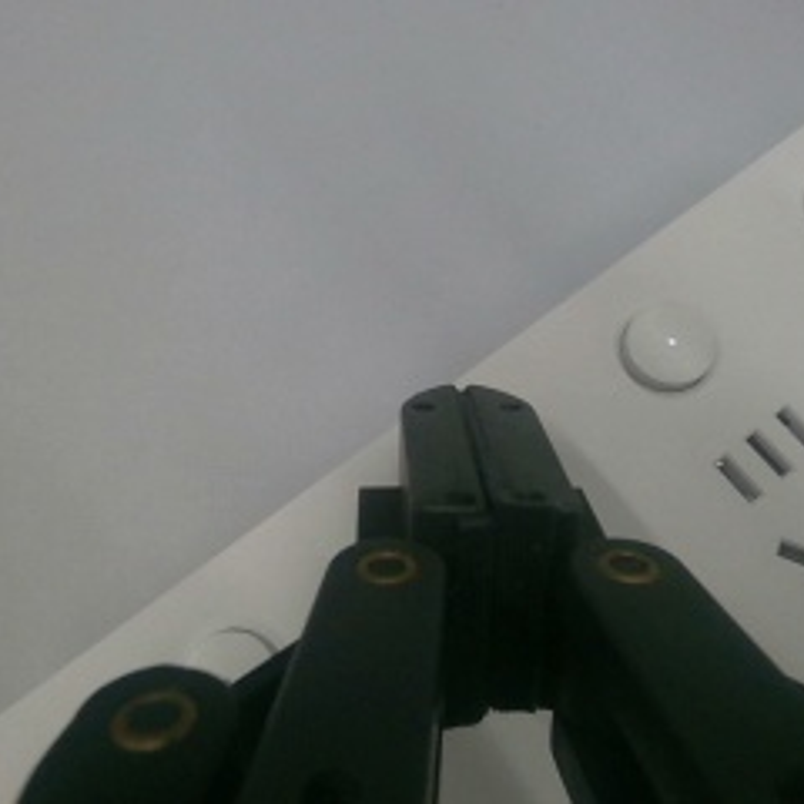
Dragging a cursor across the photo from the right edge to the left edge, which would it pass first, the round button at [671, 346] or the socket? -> the socket
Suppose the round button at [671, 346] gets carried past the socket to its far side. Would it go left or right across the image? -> right
